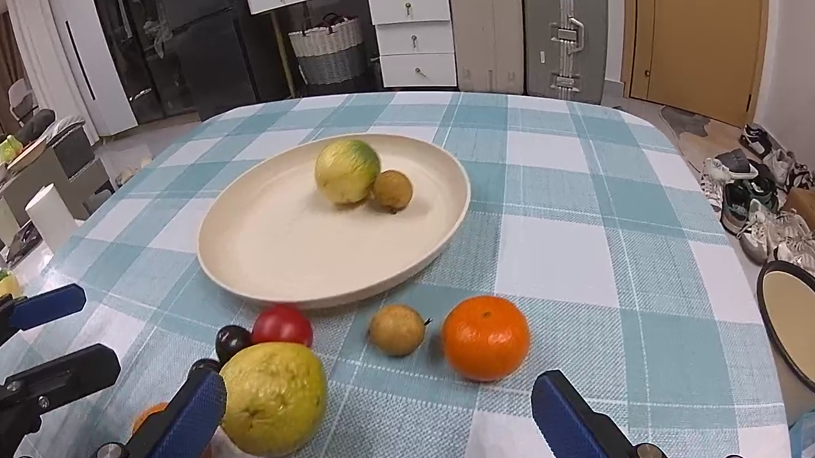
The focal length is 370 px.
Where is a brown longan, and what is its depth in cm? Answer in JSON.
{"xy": [396, 330], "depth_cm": 18.7}
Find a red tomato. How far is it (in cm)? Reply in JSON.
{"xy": [282, 326], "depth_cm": 19.1}
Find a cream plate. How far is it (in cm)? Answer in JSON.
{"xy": [265, 254], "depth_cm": 27.6}
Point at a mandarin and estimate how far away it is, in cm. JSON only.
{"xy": [486, 336], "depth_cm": 16.3}
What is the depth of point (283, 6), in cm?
150.0
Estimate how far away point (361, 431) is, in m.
0.174
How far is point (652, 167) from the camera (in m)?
0.300
